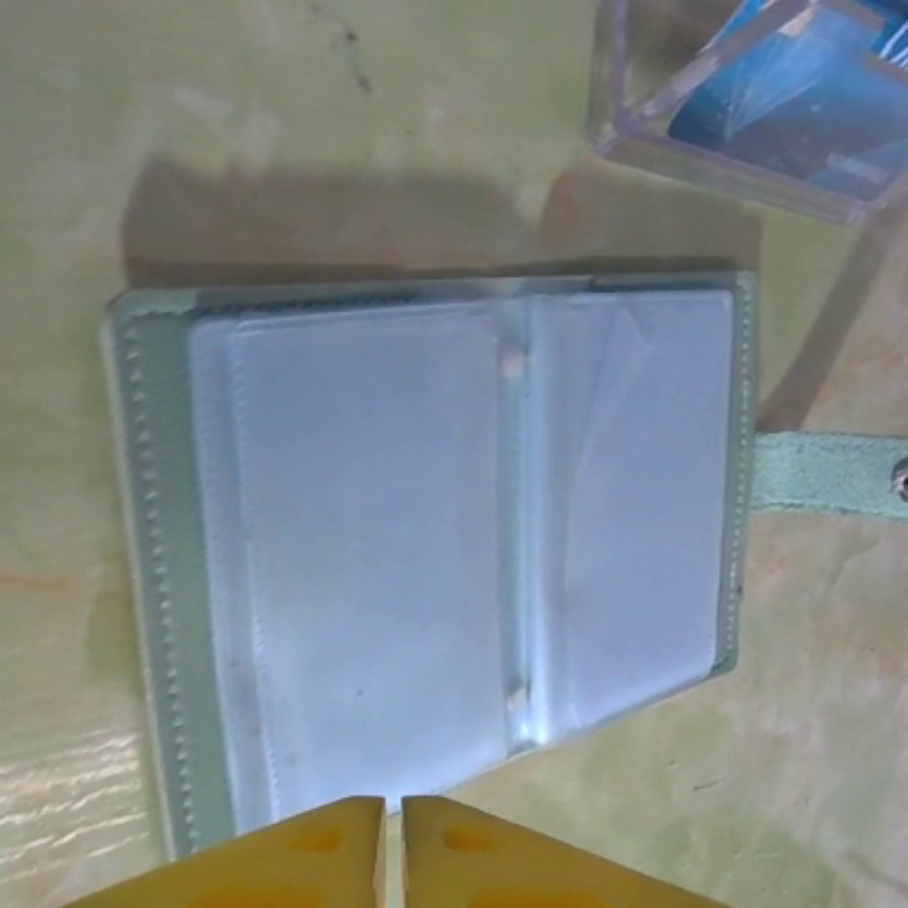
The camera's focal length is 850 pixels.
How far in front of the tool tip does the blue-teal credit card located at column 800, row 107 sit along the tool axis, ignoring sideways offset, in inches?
5.1 in
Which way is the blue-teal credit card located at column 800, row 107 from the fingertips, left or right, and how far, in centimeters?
8.4 cm to the right
